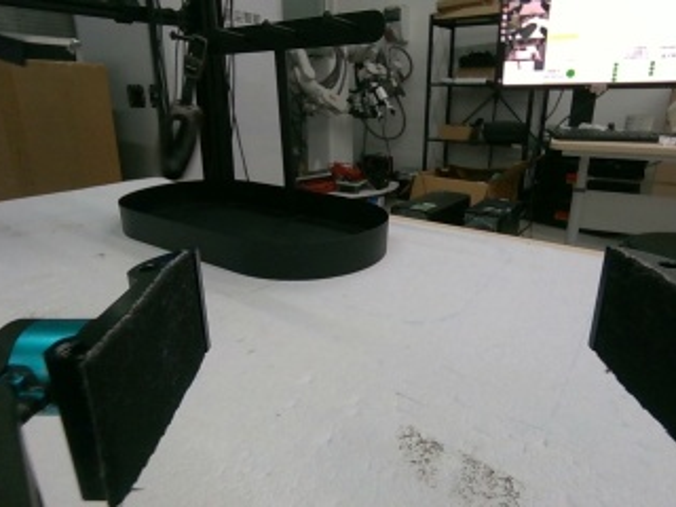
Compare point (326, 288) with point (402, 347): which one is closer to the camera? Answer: Checking point (326, 288) against point (402, 347), the one with less depth is point (402, 347).
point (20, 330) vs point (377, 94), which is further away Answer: When point (20, 330) and point (377, 94) are compared by camera distance, the farther is point (377, 94).
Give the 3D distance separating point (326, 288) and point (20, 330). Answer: The Euclidean distance from point (326, 288) to point (20, 330) measures 25.9 centimeters.
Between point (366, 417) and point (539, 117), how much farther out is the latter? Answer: The depth offset of point (539, 117) relative to point (366, 417) is 261.4 centimeters.
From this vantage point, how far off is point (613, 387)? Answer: From the lens, point (613, 387) is about 21.4 centimeters away.
